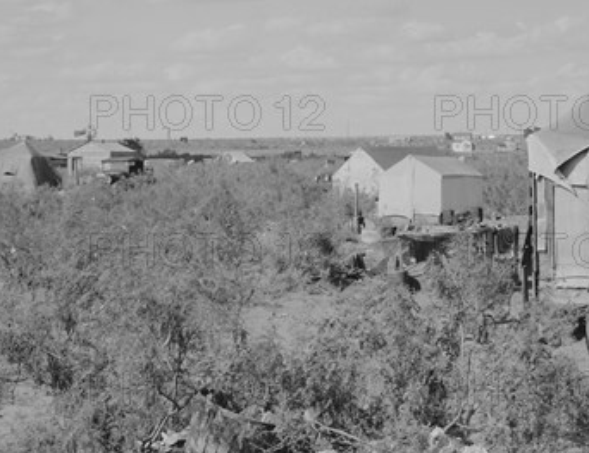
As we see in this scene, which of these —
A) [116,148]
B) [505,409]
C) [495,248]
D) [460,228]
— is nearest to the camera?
[505,409]

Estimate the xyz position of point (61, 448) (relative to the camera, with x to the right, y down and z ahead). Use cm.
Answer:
(-169, 161, 831)

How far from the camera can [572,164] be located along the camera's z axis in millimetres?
13688

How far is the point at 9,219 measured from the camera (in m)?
23.1

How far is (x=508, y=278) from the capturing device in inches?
520

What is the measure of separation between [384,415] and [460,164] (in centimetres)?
2379

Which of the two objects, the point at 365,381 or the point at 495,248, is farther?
the point at 495,248

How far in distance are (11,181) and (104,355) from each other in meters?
28.7

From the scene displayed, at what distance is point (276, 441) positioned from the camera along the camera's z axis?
8417 millimetres

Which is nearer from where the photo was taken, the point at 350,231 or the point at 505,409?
the point at 505,409

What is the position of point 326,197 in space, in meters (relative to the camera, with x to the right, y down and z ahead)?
(0.86, -0.79, 31.27)

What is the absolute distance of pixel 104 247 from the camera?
39.0 ft

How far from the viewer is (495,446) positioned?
7.68 meters

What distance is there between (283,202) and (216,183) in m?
4.18

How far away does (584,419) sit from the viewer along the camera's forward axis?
8509 mm

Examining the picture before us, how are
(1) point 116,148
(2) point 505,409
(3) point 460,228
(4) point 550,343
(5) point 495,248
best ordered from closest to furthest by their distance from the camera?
(2) point 505,409
(4) point 550,343
(5) point 495,248
(3) point 460,228
(1) point 116,148

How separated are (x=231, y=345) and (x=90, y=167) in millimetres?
37595

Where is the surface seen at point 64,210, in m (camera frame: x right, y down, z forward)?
(-4.73, -0.32, 23.58)

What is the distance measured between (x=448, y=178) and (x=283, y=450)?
22.4 meters

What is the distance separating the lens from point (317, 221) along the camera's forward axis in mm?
20414

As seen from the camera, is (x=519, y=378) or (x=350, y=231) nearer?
(x=519, y=378)

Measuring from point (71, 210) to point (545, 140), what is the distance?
12100 millimetres

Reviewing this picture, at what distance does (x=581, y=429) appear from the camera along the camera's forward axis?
8556 mm
